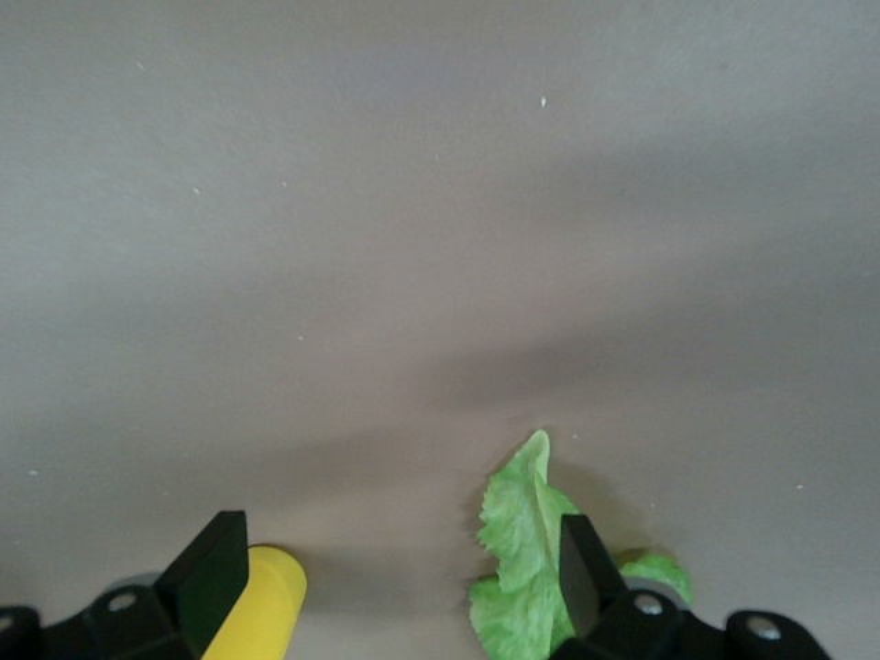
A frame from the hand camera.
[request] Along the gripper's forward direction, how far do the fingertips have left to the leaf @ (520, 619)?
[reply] 11.3 cm
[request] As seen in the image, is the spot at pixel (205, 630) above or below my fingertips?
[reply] below
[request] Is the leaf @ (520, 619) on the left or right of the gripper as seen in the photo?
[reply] right
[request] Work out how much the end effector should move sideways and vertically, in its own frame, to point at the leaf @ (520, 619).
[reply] 5.4 cm right and 11.1 cm down
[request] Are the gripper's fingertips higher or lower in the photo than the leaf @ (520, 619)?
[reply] higher
